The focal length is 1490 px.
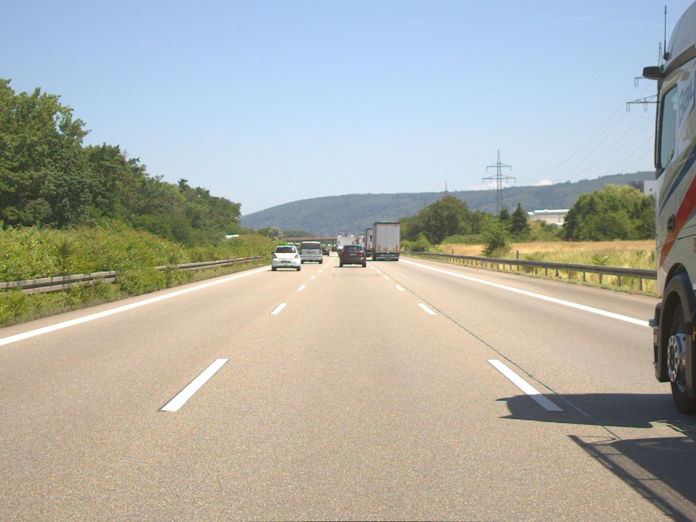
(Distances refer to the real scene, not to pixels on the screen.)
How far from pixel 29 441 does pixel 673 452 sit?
16.2ft

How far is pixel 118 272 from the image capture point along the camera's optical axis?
4127cm

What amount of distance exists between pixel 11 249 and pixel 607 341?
39.5 feet

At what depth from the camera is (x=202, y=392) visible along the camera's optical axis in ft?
50.5

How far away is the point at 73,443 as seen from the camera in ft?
37.7

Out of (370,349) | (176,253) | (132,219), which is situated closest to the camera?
(370,349)

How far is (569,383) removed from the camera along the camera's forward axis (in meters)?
16.4

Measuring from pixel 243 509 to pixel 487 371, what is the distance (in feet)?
31.4

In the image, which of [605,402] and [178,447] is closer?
[178,447]

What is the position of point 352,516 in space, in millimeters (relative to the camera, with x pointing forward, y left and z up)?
(8460, -25, -1438)

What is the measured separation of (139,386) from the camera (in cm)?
1594

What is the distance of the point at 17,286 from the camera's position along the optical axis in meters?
26.2

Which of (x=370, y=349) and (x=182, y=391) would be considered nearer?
(x=182, y=391)

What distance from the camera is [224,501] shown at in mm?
8959

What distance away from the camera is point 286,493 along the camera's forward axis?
9180 millimetres

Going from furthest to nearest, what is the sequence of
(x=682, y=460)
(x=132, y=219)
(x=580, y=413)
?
(x=132, y=219)
(x=580, y=413)
(x=682, y=460)

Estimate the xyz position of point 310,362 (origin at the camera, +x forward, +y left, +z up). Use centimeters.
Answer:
(1930, 48, -130)

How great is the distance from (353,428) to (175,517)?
165 inches

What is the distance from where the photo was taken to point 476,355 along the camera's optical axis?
66.7 feet

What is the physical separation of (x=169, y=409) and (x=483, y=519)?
5879 mm

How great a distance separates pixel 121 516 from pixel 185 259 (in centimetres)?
4967

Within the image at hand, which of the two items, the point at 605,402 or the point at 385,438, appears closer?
the point at 385,438

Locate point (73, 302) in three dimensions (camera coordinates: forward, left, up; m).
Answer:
(33.13, 6.09, -0.91)
